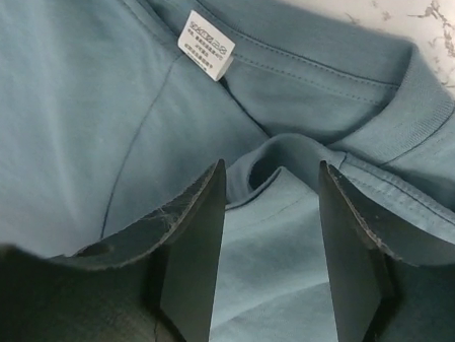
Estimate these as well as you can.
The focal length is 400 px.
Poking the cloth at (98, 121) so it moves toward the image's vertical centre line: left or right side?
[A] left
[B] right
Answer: [A]
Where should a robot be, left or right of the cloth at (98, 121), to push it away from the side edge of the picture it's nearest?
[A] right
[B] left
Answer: [B]
